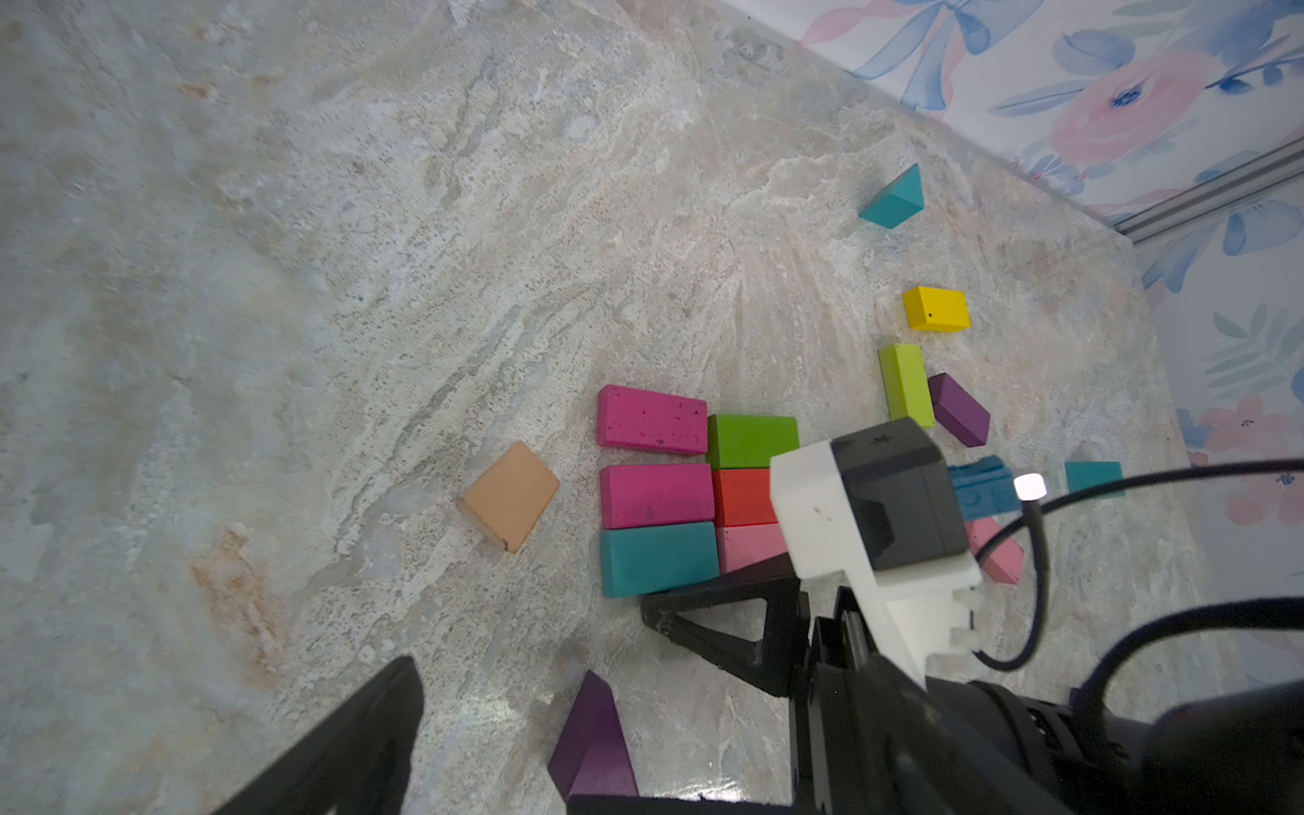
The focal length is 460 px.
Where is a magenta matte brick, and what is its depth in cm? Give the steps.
Pixel: (655, 496)
Edges: (600, 498), (713, 491)
Span in the image = √((713 - 600)² + (498 - 491)²) = 113 px
Actual span ≈ 6.2 cm
Distance from the camera = focal length × actual span / span in the image = 460 × 6.2 / 113 = 25.2 cm
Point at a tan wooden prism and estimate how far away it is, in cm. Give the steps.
Pixel: (509, 496)
Edges: (486, 471), (537, 522)
Span in the image = √((537 - 486)² + (522 - 471)²) = 72 px
Actual span ≈ 2.9 cm
Distance from the camera = focal length × actual span / span in the image = 460 × 2.9 / 72 = 18.5 cm
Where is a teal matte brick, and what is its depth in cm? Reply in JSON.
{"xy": [655, 559], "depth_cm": 22.6}
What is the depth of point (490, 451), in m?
0.218
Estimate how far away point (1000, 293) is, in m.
0.447
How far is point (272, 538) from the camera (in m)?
0.178
